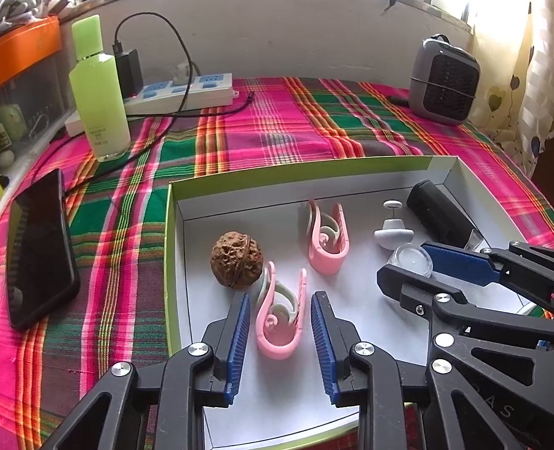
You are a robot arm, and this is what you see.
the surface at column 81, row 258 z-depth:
15cm.
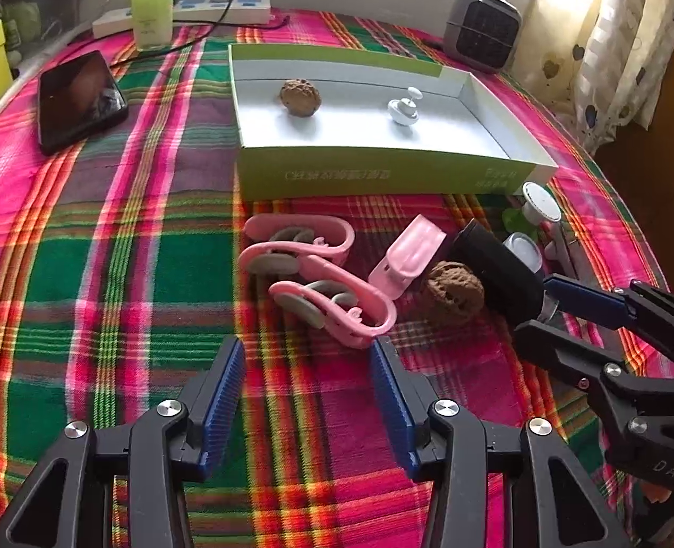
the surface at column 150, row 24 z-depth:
22cm.
